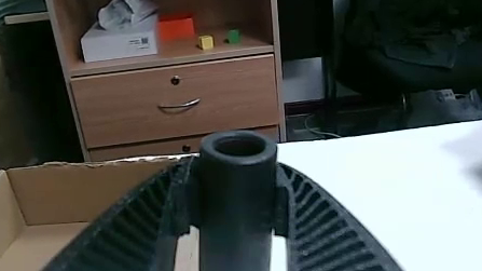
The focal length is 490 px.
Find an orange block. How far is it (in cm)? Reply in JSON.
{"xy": [176, 26], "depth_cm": 111.6}
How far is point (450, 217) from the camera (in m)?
0.314
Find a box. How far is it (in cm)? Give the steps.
Location: (102, 44)
Opposite edges: (81, 45), (156, 35)
Size in pixels = √((156 - 81)² + (45 - 35)²) = 76 px
Actual size ≈ 15.3 cm
Distance = focal length · actual size / size in pixels = 490 · 15.3 / 76 = 98.6 cm
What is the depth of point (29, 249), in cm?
33.3
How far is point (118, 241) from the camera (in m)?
0.102
